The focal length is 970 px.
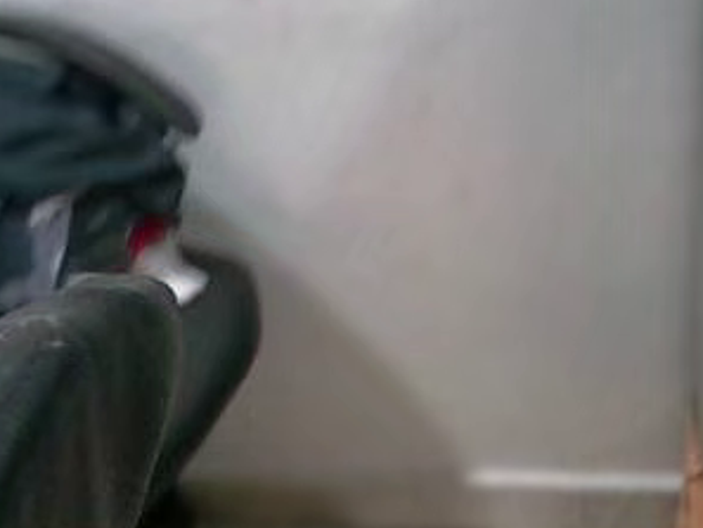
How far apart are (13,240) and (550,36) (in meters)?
0.48

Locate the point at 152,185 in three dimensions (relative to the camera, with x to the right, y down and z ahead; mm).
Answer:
(-161, -64, 791)

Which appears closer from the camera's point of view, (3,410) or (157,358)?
(3,410)

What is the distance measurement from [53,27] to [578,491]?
0.73 meters

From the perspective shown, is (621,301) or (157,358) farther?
(621,301)

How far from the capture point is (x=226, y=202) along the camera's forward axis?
99.9 cm

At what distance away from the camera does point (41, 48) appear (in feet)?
2.72

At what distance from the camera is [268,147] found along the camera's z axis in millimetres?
960

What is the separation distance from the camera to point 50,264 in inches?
28.68

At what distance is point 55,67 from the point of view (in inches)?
32.10

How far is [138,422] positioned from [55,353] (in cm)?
2.0

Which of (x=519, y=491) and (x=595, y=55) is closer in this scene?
(x=595, y=55)

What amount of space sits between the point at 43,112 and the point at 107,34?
0.20m

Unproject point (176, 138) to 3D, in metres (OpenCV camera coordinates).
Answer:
(-0.149, -0.107, 0.832)

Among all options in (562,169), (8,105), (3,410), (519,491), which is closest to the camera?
(3,410)

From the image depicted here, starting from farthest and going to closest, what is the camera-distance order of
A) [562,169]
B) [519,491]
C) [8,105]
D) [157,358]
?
[519,491] → [562,169] → [8,105] → [157,358]

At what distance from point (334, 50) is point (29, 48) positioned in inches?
10.51

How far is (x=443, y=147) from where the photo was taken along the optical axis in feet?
3.02

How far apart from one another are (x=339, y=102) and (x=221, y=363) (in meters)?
0.29

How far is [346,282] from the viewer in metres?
1.01

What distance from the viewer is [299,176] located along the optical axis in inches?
38.04

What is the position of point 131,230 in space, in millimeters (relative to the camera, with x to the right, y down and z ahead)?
(-176, -27, 783)

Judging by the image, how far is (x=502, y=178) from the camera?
92.1 cm
